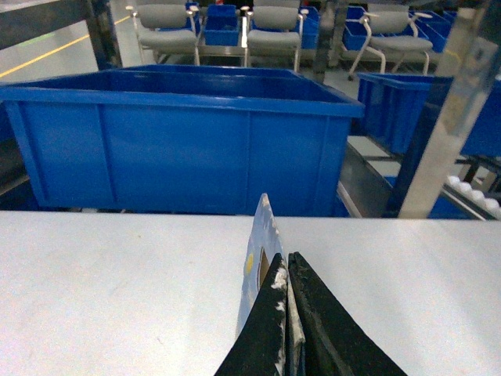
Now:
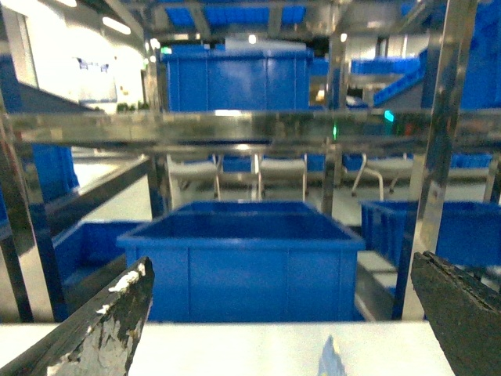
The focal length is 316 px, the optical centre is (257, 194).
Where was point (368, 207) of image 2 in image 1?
[368, 77]
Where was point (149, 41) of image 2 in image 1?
out of view
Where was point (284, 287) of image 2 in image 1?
[243, 167]
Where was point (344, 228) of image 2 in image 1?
[335, 92]
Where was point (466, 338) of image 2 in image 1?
on the gripper
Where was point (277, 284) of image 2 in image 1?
[233, 163]
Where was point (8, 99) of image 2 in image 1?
out of view
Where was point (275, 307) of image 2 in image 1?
[230, 193]
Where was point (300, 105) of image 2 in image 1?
out of view
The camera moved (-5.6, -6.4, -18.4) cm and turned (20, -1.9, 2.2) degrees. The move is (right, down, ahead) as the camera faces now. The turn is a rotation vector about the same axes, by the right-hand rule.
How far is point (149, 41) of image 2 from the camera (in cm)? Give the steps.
Match in image 1: out of view, so can't triangulate
Depth by eye ≈ 108.2 cm
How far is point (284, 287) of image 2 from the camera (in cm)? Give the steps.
Match in image 1: (243, 167)
Lens distortion: small
Without the rotation = (243, 167) rotated by (-20, 1.9, -2.2) degrees = (254, 280)
Parallax in x = 254 - 284 = -30 px
Pixels from centre = 254 - 257 = -3 px
Depth = (focal length * move right - pixels from centre * move ahead) / parallax = (316 * (-5.6) - (-3) * (-18.4)) / (-30) = (-1769.6 - 55.2) / (-30) = -1824.8 / (-30) = 60.8 cm
